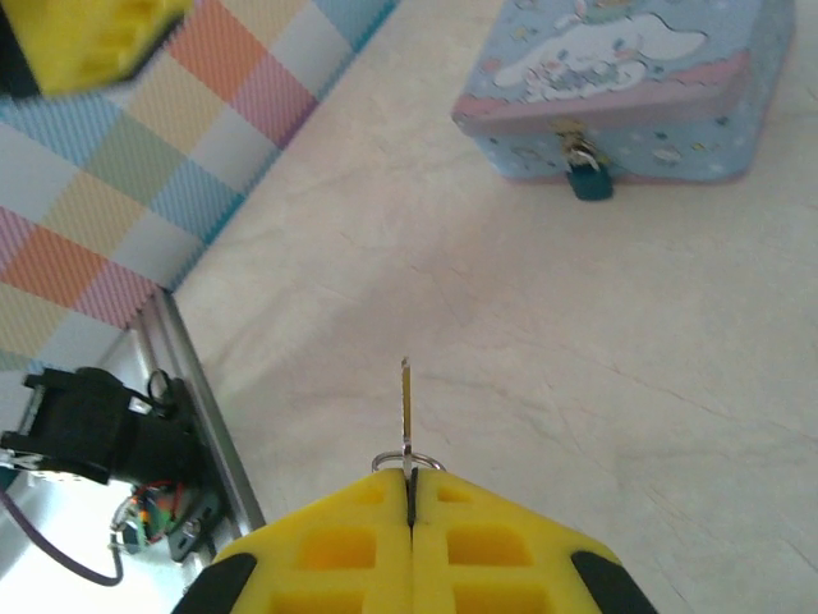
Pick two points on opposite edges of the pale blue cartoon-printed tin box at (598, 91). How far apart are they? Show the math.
Physical size ≈ 18.1 cm
Edge pixels: (464, 91), (772, 91)
Apparent size = 772 - 464 = 308 px
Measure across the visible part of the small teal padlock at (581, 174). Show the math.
Physical size ≈ 2.4 cm
Edge pixels: (568, 181), (603, 163)
Apparent size = √((603 - 568)² + (181 - 163)²) = 39 px
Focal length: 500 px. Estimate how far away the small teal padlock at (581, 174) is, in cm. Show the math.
Depth = focal length × physical size / apparent size = 500 × 2.4 / 39 = 30.8 cm
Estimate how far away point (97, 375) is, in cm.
41.9
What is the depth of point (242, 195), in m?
0.721
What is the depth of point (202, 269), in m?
0.656
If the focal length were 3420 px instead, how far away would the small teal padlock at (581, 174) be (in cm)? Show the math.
Depth = focal length × physical size / apparent size = 3420 × 2.4 / 39 = 210.5 cm
